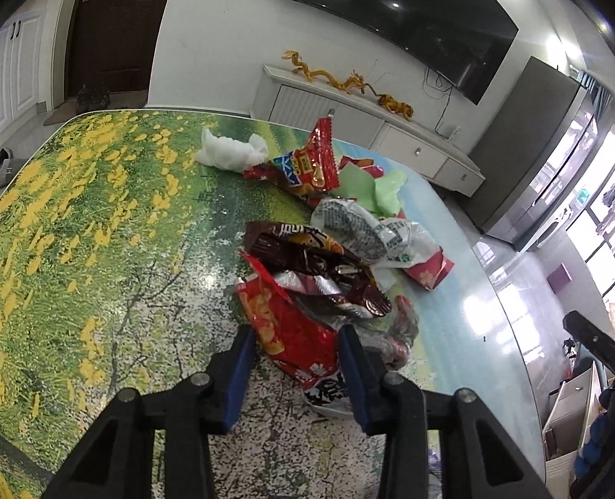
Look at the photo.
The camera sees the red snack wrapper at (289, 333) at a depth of 11.4 centimetres.
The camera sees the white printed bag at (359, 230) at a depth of 15.1 centimetres.
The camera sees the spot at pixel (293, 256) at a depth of 14.5 centimetres.
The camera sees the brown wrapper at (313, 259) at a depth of 14.8 centimetres.
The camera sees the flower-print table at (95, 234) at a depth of 12.8 centimetres.
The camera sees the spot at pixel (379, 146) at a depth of 132.6 centimetres.
